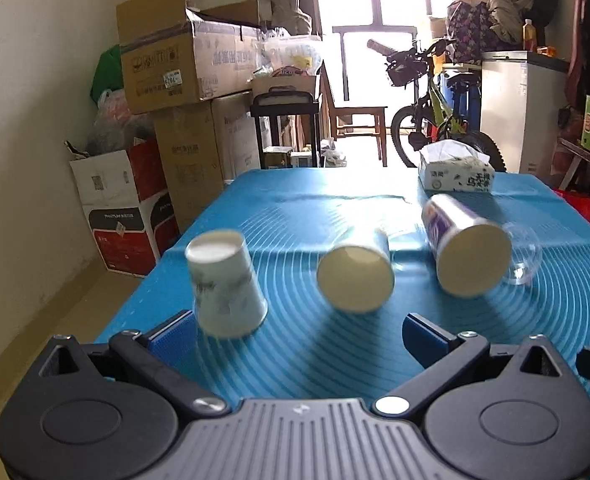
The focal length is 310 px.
Prompt: How far does the tissue box at (456, 173) lie from the point of view of this shot in cm? Digits only.
Response: 48.3

Prompt: I want to know how far the blue-banded cup at (356, 275) is from the camera. (in cm) Digits only.
Response: 25.9

Prompt: Which has more distance from the camera: the blue mat at (553, 301) or point (66, 314)?
Response: point (66, 314)

